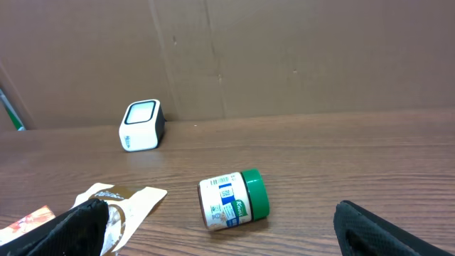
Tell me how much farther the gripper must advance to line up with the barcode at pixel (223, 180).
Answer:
172 millimeters
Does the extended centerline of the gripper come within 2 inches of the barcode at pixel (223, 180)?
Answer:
no
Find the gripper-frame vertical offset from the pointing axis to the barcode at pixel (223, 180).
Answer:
down: 116 millimeters
